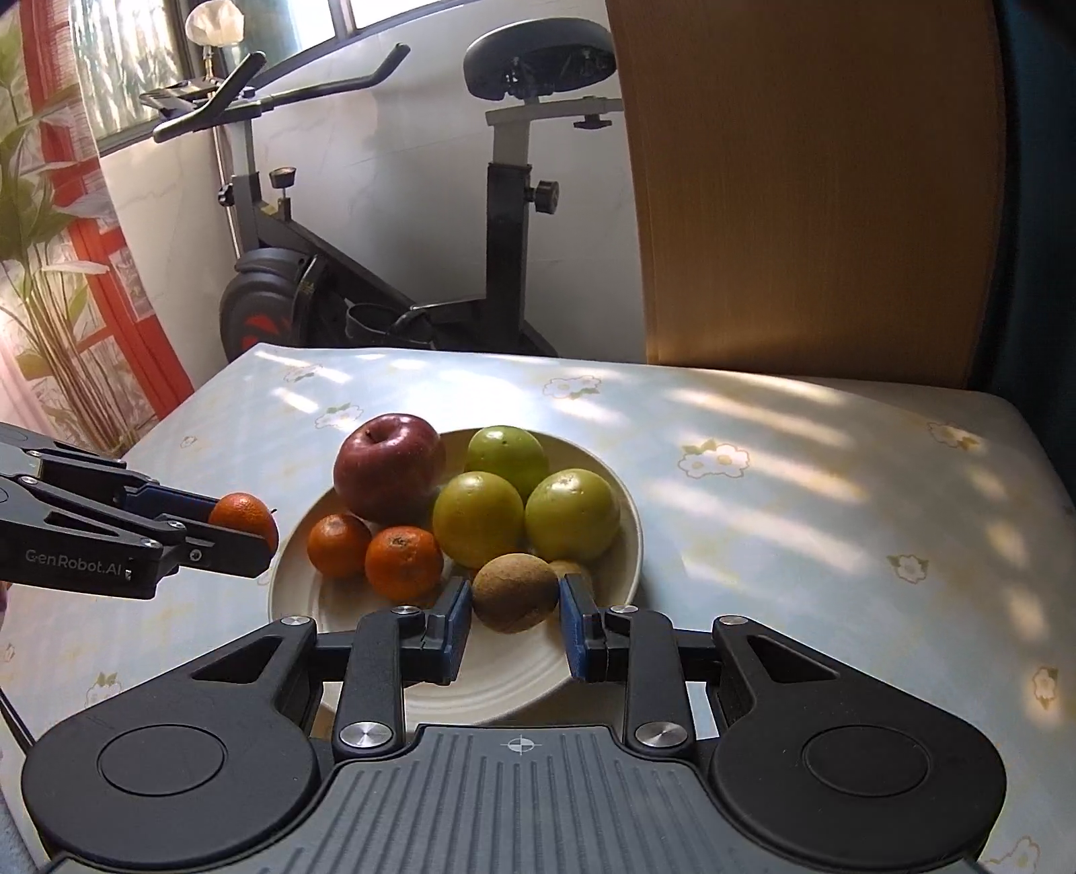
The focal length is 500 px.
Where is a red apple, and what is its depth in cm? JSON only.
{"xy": [390, 465], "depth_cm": 26.4}
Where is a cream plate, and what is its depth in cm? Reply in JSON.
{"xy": [506, 671], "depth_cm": 21.4}
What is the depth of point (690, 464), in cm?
30.0
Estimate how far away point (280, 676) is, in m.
0.068
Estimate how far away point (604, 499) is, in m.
0.236
